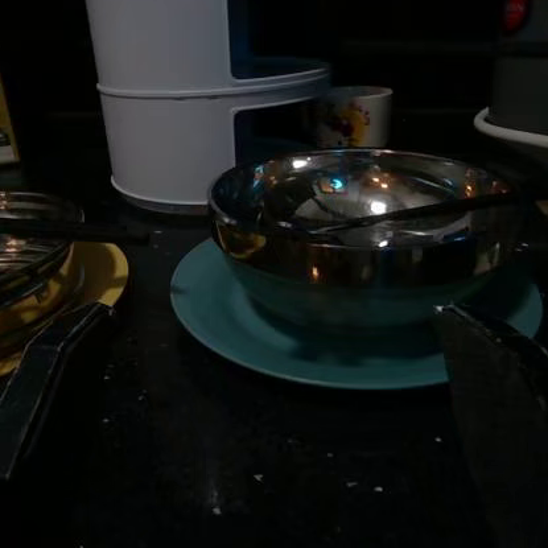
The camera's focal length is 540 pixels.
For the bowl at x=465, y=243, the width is 151 millimeters.
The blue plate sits 275 millimeters from the camera.
